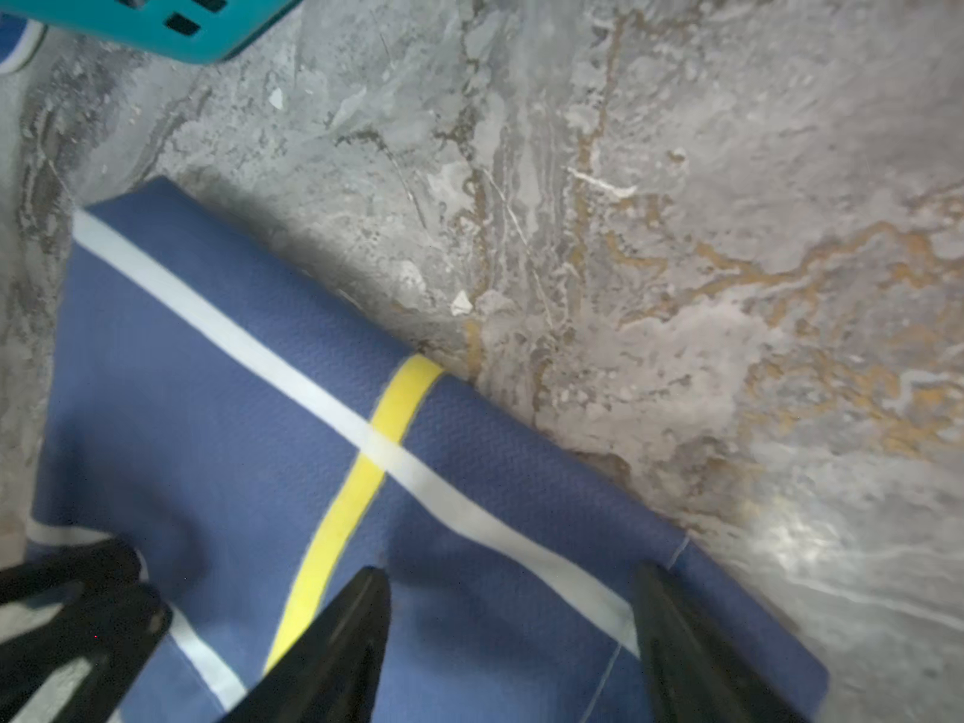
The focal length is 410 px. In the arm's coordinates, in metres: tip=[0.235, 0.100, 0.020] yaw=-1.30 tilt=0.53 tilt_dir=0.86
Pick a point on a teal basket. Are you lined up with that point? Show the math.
Teal basket: pixel (198, 31)
Where the gripper would land: (533, 572)
Offset right in the image: about -0.098 m
Offset up in the image: about 0.137 m
Image right, in the arm's axes = (cos(yaw), sin(yaw)) = (cos(-1.30), sin(-1.30)) = (0.267, -0.964)
Image up, in the arm's axes = (-sin(yaw), cos(yaw)) = (0.964, 0.267)
Move = offset right * image right + offset up * image up = -0.098 * (0.267, -0.964) + 0.137 * (0.964, 0.267) = (0.106, 0.131) m
Target = tip + move = (0.235, 0.100) + (0.106, 0.131) = (0.341, 0.231) m
Length of the move = sqrt(0.106^2 + 0.131^2) = 0.169 m
Lined up (within 0.02 m)? 0.169 >= 0.02, so no
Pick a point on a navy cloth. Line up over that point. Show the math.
Navy cloth: pixel (186, 460)
Where the gripper would land: (533, 572)
Offset right in the image: about -0.110 m
Offset up in the image: about 0.019 m
Image right, in the arm's axes = (cos(yaw), sin(yaw)) = (cos(-1.30), sin(-1.30)) = (0.267, -0.964)
Image up, in the arm's axes = (-sin(yaw), cos(yaw)) = (0.964, 0.267)
Move = offset right * image right + offset up * image up = -0.110 * (0.267, -0.964) + 0.019 * (0.964, 0.267) = (-0.011, 0.111) m
Target = tip + move = (0.235, 0.100) + (-0.011, 0.111) = (0.224, 0.211) m
Length of the move = sqrt((-0.011)^2 + 0.111^2) = 0.112 m
Lined up before the move (within 0.02 m)? 0.112 >= 0.02, so no
